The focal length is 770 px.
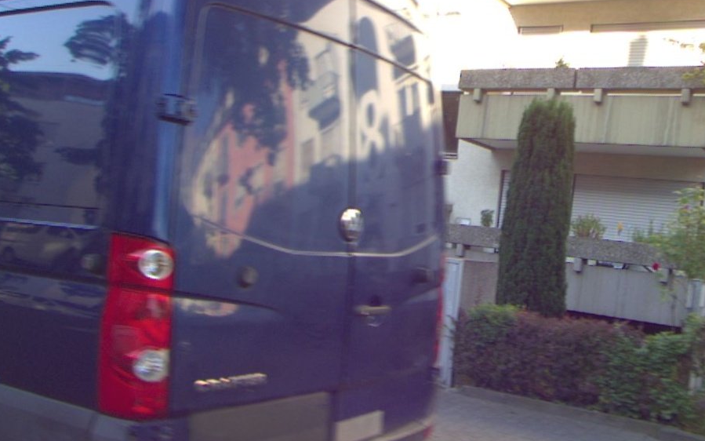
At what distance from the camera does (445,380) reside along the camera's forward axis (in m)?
3.88

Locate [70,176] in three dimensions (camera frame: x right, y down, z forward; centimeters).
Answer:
(-95, -14, 276)

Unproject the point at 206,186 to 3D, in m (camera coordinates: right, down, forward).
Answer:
(-0.48, -0.11, 2.64)

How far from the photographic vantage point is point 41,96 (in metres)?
2.93

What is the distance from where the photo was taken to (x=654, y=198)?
13585mm

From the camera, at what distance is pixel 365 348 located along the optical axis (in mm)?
3258

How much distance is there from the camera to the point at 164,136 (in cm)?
258

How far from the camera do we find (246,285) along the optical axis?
2719mm

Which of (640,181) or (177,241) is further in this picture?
(640,181)

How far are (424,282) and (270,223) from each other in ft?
3.38

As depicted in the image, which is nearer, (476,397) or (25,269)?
(25,269)

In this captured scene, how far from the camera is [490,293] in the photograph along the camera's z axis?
26.5 feet

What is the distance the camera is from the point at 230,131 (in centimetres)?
270

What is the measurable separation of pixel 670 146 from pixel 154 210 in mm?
11102

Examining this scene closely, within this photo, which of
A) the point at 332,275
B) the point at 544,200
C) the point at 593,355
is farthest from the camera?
the point at 544,200

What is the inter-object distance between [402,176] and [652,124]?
993 cm

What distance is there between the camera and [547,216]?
32.6 ft

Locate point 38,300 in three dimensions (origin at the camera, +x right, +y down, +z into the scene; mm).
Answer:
(-1088, 273, 2812)

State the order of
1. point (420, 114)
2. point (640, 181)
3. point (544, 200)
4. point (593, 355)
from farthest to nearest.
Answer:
point (640, 181)
point (544, 200)
point (593, 355)
point (420, 114)

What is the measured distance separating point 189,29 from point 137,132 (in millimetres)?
370

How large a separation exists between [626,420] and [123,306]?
5058 millimetres

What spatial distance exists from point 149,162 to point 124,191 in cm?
12

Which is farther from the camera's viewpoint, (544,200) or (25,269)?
(544,200)
